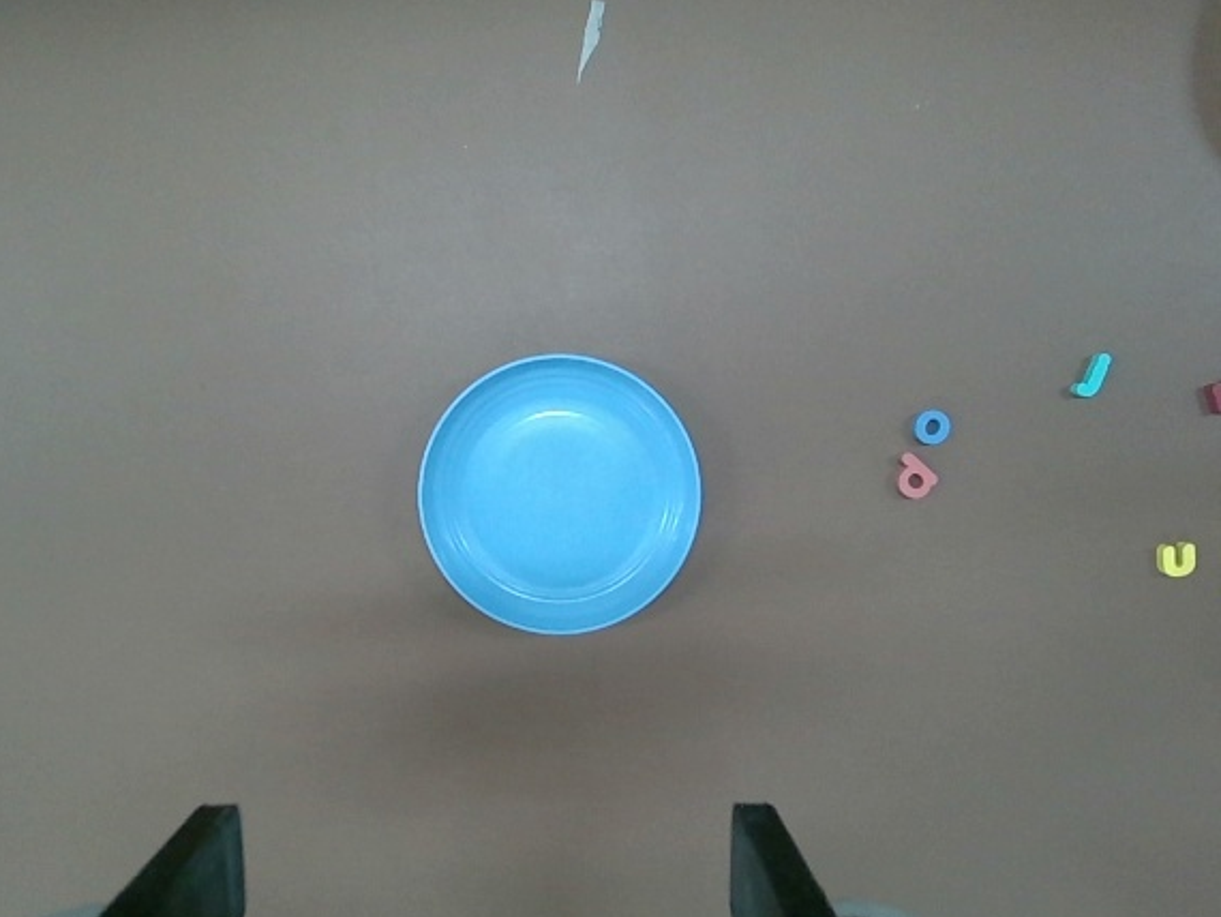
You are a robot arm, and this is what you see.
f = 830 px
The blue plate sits 24 inches from the camera.
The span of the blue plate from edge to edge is 8 inches.
